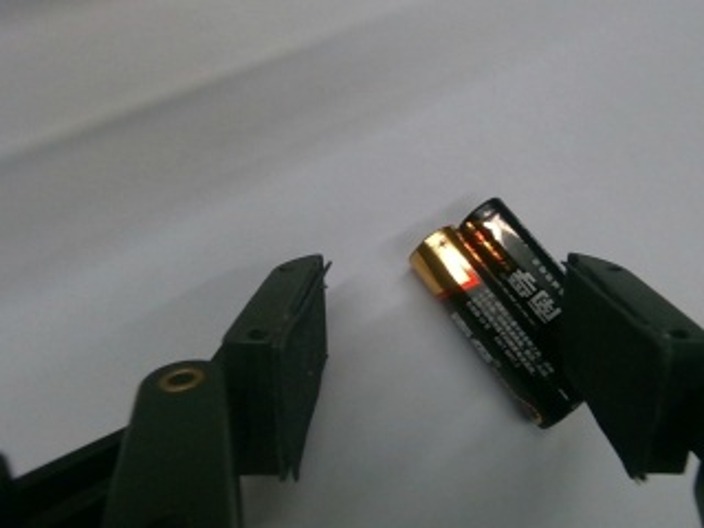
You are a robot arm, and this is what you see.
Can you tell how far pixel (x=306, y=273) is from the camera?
4 in
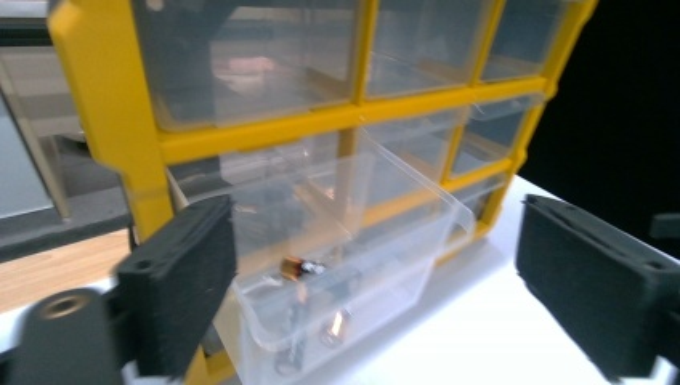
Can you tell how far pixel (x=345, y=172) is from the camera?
9 in
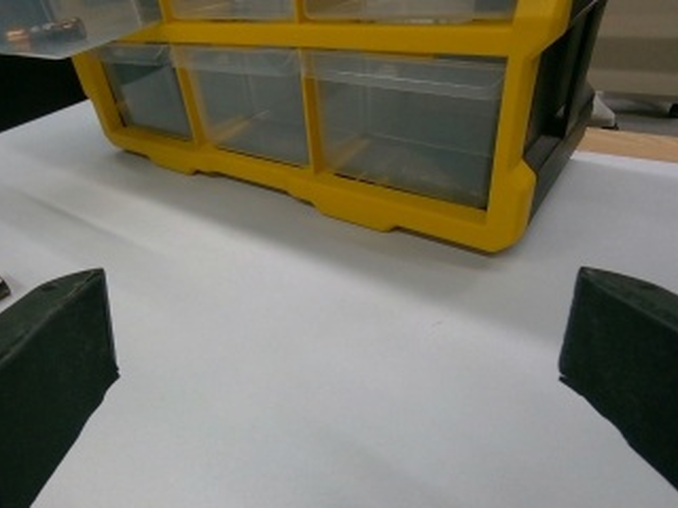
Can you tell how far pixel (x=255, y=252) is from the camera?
11 in
